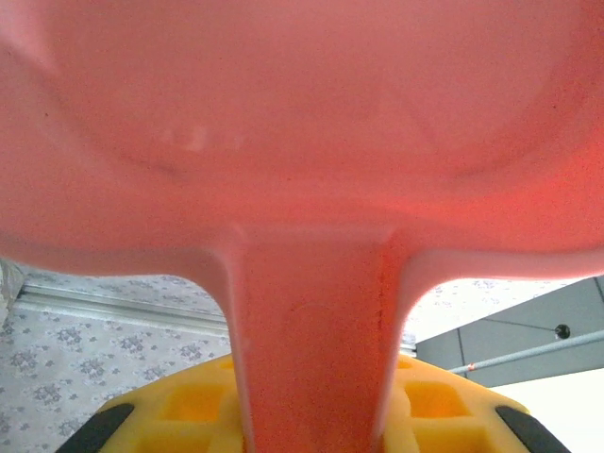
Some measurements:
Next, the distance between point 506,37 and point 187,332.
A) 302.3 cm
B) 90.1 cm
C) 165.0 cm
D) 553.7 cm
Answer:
B) 90.1 cm
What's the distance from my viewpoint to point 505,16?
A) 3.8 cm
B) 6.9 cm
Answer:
B) 6.9 cm
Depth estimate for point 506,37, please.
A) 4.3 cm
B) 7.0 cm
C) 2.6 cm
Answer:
B) 7.0 cm
